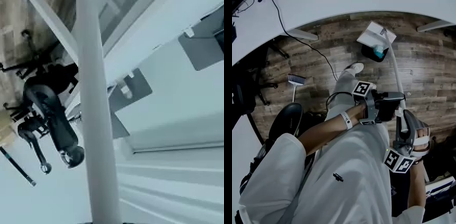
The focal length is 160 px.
The straight-line distance between the long handle at (x=93, y=87) and the point at (x=13, y=80) is 2.0 meters.
The long handle at (x=93, y=87) appears at a camera distance of 0.1 meters.
When the point at (x=113, y=216) and the point at (x=130, y=182) are compared by distance to the camera, the closer is the point at (x=113, y=216).
